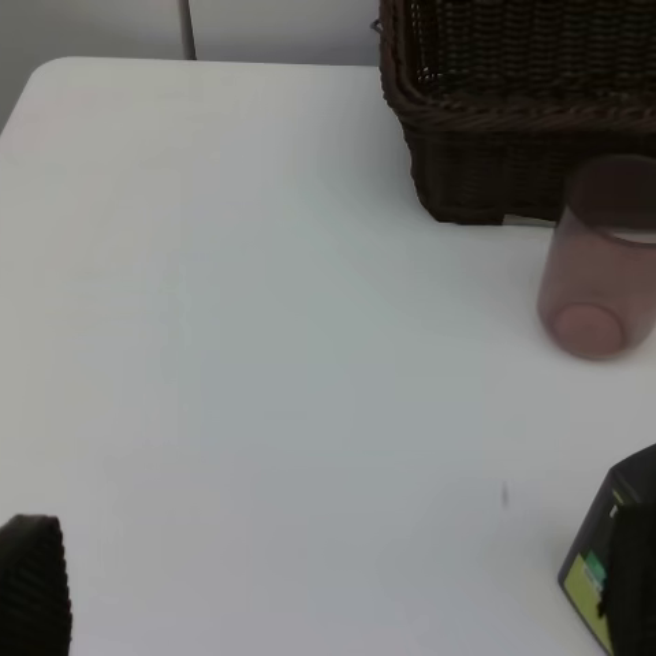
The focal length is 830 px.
What is the vector from the point where the gripper's fingertips close together to the cup? Camera axes: x right, y down, z forward. Unit: m.
Answer:
(0.139, -0.064, 0.270)
Determine the vector, in m, from the camera's origin to the pump bottle, with components along x right, y down, z forward.
Answer:
(0.118, 0.052, 0.299)
